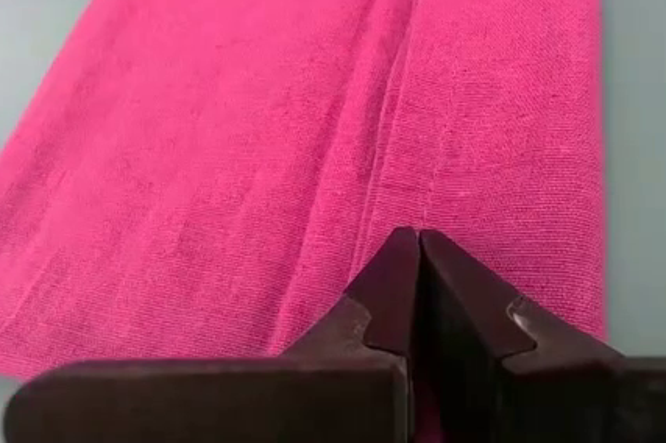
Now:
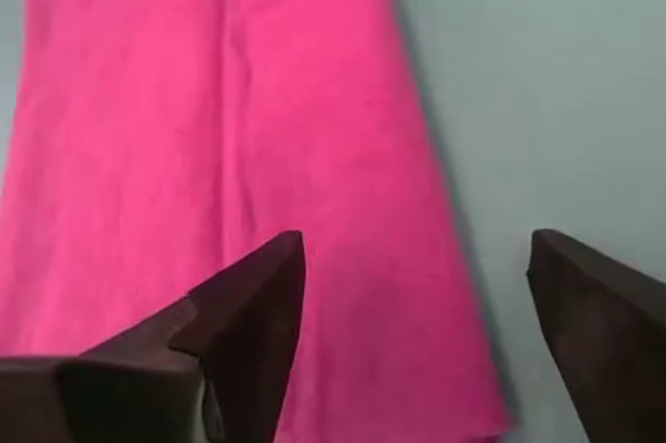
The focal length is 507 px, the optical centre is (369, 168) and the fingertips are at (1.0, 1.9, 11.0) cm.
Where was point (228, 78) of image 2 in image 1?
[380, 9]
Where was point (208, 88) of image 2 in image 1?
[353, 12]
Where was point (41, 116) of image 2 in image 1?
out of view
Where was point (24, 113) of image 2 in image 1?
out of view
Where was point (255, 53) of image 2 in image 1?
out of view
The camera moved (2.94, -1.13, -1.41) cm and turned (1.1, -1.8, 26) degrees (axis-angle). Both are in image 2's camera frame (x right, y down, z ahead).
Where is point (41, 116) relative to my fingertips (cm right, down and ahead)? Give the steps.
Same point in image 1: out of view, so can't triangulate
Depth: about 19.2 cm
Right of the camera: about -12.6 cm
Down from the camera: about -2.0 cm
From the fingertips = (right, down, depth) - fingertips = (-12.6, -2.0, 19.2) - (1.0, 1.9, 11.0) = (-13.6, -3.9, 8.2) cm
Between the fingers? no
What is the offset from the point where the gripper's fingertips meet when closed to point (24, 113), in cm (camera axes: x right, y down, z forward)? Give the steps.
Same point in image 1: out of view, so can't triangulate
Depth: about 19.6 cm
Right of the camera: about -13.5 cm
Down from the camera: about -2.2 cm
From the fingertips = (right, down, depth) - fingertips = (-13.5, -2.2, 19.6) - (1.0, 1.9, 11.0) = (-14.5, -4.1, 8.6) cm
Between the fingers? no
